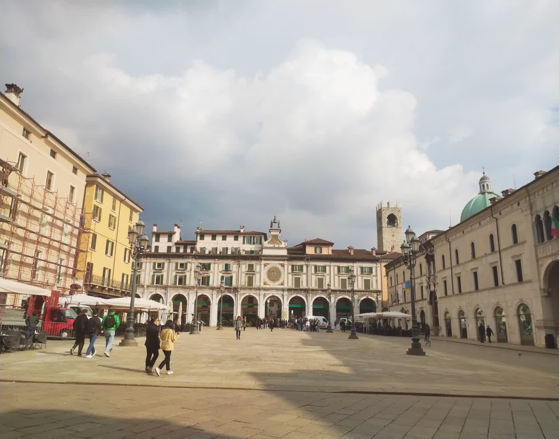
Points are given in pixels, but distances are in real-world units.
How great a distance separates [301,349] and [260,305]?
48.2 m

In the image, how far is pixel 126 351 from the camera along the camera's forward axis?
17328mm

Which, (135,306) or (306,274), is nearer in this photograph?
(135,306)

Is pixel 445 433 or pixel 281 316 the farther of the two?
pixel 281 316

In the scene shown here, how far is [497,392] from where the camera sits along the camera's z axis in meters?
9.60

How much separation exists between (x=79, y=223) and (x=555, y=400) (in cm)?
3422

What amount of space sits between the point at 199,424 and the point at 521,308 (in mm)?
30196

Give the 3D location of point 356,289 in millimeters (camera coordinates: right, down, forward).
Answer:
(13480, 12156, 69000)

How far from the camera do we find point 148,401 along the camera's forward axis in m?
7.75

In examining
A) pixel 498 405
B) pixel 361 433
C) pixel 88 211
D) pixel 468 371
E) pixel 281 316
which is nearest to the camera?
pixel 361 433

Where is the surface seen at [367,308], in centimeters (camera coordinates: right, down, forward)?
(1530, 1544, 6875)

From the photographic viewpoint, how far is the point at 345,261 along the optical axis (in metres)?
69.7

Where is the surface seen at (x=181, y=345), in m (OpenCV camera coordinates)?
(-5.38, 6.90, 21.61)

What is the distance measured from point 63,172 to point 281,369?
27.4 meters

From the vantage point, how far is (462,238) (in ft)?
127

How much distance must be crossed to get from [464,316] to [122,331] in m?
30.4

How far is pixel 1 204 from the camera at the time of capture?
24.8m

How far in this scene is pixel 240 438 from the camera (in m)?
5.50

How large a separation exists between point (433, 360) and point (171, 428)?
14.1 m

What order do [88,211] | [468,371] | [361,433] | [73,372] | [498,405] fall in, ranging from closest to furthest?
1. [361,433]
2. [498,405]
3. [73,372]
4. [468,371]
5. [88,211]

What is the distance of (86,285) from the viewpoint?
3550 cm

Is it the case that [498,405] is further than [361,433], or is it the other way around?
[498,405]

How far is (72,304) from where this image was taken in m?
26.2
